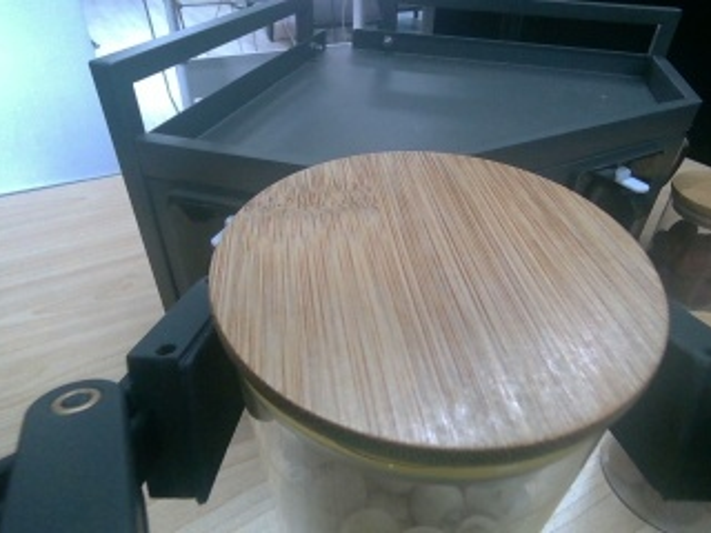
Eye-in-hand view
What is the true 3D distance from the surface at [192, 378] to the surface at [229, 196] in metres?
0.162m.

Say whether the surface at [696, 267] is located less than 0.7m from the camera that shot this.
Yes.

Would the surface at [1, 214] be more than 0.27m from the camera in this shot?
Yes.

I want to know how far the surface at [83, 312] is from the camera. Measure in metres.
0.318m.

